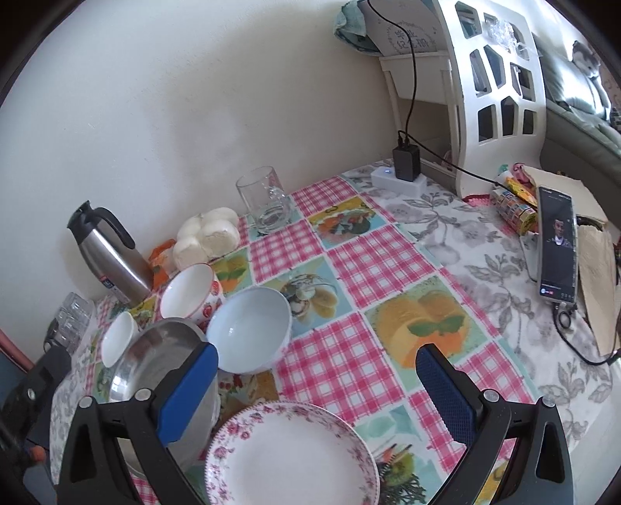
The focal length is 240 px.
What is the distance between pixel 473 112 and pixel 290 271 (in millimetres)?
431

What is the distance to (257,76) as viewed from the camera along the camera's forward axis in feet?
1.272

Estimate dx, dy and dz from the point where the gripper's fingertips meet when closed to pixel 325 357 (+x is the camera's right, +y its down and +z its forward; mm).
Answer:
(11, 62, 140)

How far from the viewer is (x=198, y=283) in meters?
0.381

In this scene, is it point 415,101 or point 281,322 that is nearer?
point 281,322

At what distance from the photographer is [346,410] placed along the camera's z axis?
8.65 inches

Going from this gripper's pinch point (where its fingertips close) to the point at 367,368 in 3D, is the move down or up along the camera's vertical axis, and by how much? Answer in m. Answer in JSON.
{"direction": "down", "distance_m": 0.067}

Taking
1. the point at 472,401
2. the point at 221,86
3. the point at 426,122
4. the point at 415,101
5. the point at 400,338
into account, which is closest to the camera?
the point at 472,401

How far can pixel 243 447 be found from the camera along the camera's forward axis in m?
0.206

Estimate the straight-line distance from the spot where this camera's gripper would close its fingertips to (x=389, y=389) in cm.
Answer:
14.7

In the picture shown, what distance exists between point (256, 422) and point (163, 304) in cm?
24.2

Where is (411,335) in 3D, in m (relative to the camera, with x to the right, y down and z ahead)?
(0.112, 0.071, 0.254)

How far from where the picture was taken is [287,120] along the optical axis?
0.482 meters

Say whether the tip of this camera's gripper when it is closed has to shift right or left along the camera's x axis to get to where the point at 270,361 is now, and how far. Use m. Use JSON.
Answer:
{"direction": "left", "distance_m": 0.046}

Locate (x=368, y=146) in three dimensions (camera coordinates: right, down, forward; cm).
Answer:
(14.9, -35.1, 57.9)

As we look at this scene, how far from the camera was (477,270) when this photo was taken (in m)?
0.277

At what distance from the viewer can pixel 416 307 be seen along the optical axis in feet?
0.902

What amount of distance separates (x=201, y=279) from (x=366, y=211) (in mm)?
323

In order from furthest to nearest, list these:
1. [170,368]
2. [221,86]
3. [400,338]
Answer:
[221,86], [170,368], [400,338]

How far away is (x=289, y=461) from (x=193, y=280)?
1.050 feet

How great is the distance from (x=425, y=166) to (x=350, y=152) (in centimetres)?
20.3

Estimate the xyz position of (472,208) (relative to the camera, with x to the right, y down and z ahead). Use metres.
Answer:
(0.290, -0.120, 0.359)

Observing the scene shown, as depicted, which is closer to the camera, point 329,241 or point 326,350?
point 326,350

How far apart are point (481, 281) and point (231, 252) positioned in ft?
1.475

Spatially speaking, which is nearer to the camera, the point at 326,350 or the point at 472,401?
the point at 472,401

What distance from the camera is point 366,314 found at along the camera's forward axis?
0.291m

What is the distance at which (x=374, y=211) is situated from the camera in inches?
16.64
